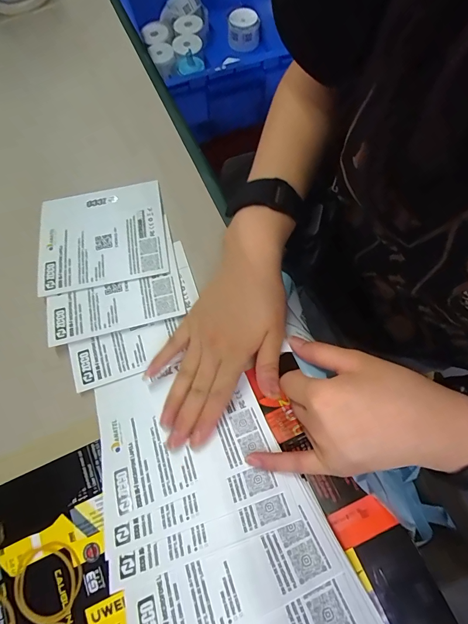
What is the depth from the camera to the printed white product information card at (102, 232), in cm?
32.9
